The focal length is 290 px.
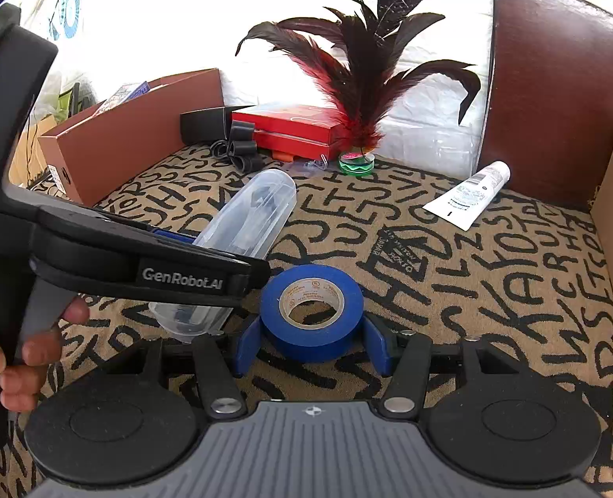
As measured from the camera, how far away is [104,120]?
10.82 inches

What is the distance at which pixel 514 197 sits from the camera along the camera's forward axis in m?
0.257

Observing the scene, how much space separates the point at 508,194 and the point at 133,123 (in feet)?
1.515

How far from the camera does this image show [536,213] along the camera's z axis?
22.9 cm

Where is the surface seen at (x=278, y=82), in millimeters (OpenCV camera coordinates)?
(-41, -240, 378)

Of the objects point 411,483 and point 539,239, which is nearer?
point 411,483

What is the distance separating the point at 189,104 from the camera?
0.385 m

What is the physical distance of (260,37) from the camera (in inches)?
9.19

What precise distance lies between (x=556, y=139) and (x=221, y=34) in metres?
0.484

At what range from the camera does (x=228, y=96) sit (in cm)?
43.4

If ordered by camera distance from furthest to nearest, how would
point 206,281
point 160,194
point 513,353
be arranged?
point 160,194 > point 513,353 > point 206,281

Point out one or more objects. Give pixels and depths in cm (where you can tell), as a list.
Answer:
- case (258, 207)
- blue tape roll (311, 309): 15.8 cm

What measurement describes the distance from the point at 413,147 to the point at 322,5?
0.713ft

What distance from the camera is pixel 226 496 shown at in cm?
3.2

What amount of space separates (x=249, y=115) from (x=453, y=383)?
331mm

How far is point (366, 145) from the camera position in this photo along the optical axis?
11.15 inches

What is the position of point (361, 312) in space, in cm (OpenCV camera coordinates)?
(2.5, 2.9, 13.2)

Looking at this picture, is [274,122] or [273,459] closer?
[273,459]
